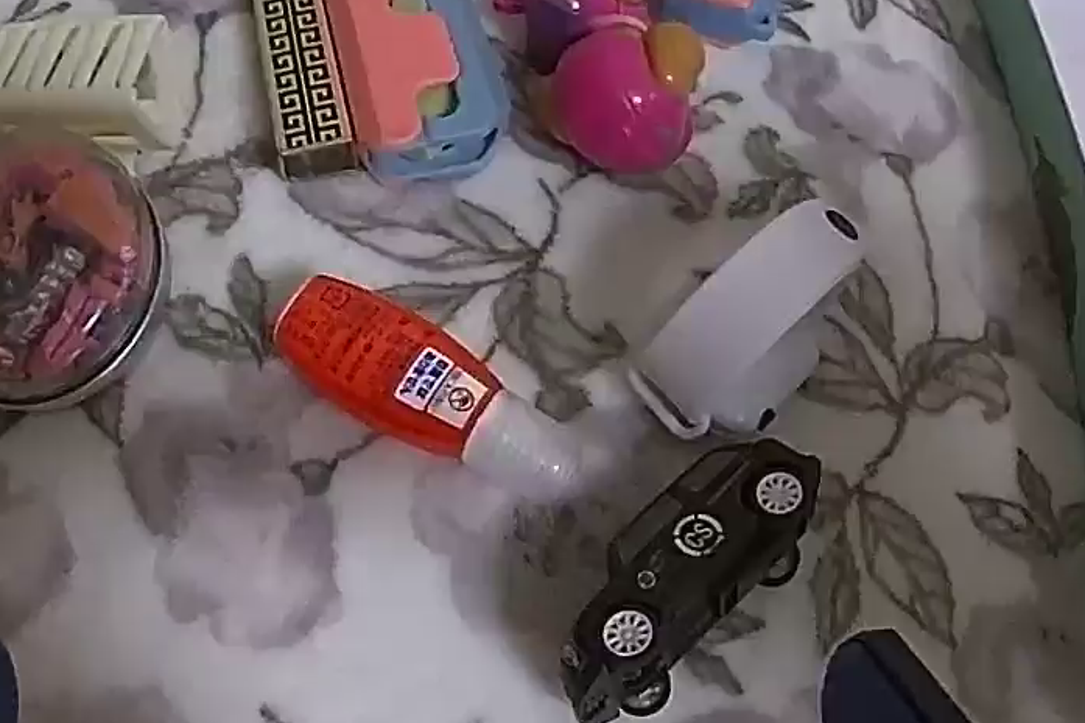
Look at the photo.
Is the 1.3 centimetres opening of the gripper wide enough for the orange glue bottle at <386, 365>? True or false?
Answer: False
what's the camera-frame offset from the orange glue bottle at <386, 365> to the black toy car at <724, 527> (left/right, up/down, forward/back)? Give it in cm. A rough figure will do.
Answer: 7 right, 3 down, 3 back
